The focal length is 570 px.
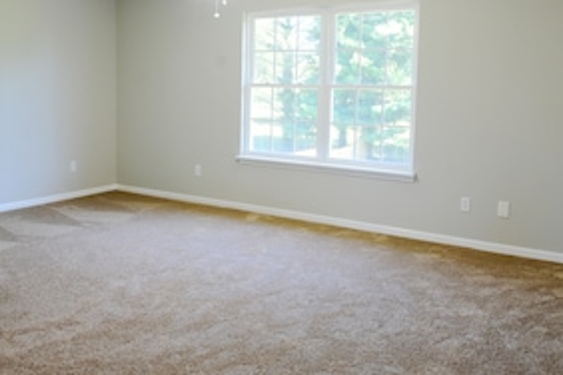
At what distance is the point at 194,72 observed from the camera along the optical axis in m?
6.23

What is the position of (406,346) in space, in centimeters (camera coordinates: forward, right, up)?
(314, 64, -82)

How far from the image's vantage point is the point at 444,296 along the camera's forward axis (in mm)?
3835

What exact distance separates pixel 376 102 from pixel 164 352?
320 centimetres

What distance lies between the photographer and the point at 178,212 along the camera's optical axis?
5.98m

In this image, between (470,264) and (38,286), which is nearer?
(38,286)

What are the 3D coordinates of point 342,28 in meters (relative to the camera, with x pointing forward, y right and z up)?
(5.40, 0.57, 1.53)

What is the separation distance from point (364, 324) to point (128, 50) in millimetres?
4661

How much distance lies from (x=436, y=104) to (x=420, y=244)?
1.20 m

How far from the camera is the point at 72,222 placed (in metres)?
5.45

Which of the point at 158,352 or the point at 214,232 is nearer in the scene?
the point at 158,352

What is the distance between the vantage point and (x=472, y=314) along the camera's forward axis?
3.56 m

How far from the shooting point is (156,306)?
3537 millimetres

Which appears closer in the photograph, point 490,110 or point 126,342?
point 126,342

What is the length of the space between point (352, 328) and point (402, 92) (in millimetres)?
2541

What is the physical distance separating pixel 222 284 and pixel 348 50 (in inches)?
104

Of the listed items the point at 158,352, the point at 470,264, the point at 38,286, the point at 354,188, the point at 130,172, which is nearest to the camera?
the point at 158,352

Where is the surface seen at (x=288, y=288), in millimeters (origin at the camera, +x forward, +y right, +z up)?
(3919, 36, -657)

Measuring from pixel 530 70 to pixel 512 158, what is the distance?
2.31 feet

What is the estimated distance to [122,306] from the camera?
139 inches

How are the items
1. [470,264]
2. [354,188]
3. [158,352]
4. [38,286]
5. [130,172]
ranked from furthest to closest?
[130,172]
[354,188]
[470,264]
[38,286]
[158,352]

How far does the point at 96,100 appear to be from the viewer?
6.64 meters

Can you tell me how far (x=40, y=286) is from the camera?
12.4ft
